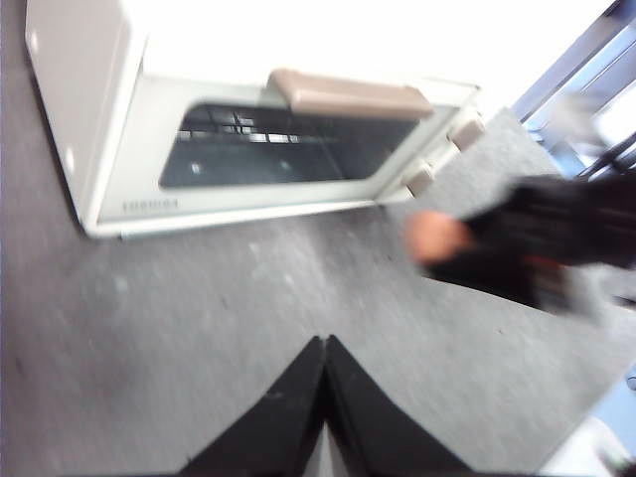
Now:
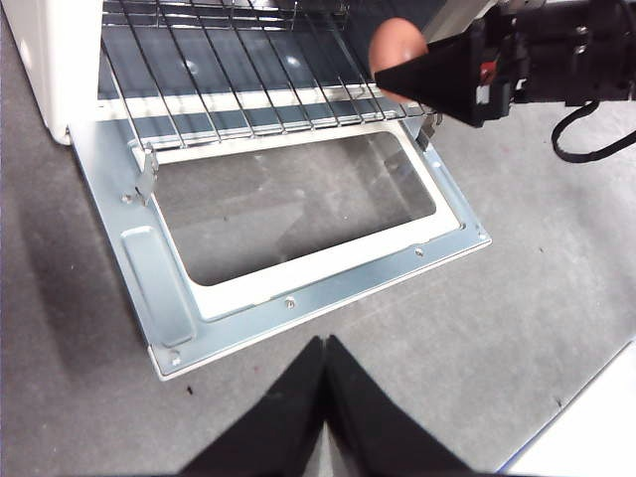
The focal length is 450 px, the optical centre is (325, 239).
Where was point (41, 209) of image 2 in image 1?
[63, 291]
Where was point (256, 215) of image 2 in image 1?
[250, 297]
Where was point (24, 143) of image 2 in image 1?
[51, 232]
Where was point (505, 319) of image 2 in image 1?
[470, 396]
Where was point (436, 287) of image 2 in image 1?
[409, 365]
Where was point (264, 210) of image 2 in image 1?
[257, 293]
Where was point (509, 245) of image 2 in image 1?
[472, 327]
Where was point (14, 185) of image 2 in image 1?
[41, 269]
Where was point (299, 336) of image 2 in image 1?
hidden
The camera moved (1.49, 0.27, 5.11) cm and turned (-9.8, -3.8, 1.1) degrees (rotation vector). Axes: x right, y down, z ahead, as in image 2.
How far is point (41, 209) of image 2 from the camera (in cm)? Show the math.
In image 1: (63, 291)
Lens distortion: small
Without the rotation = (63, 291) rotated by (9.8, 3.8, -1.1) degrees = (103, 218)
Shift in x = 103 − 41 = 62 px
Pixels from centre = 103 − 325 = -222 px
Depth = (focal length × move right − pixels from centre × move ahead) ÷ shift = (450 × 1.49 − (-222) × 5.11) ÷ 62 = (670.5 − (-1134.42)) ÷ 62 = 1804.92 ÷ 62 = 29.1 cm
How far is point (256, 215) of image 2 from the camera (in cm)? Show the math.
In image 1: (250, 297)
Lens distortion: small
Without the rotation = (250, 297) rotated by (9.8, 3.8, -1.1) degrees = (281, 221)
Shift in x = 281 − 256 = 25 px
Pixels from centre = 281 − 325 = -44 px
Depth = (focal length × move right − pixels from centre × move ahead) ÷ shift = (450 × 1.49 − (-44) × 5.11) ÷ 25 = (670.5 − (-224.84)) ÷ 25 = 895.34 ÷ 25 = 35.8 cm
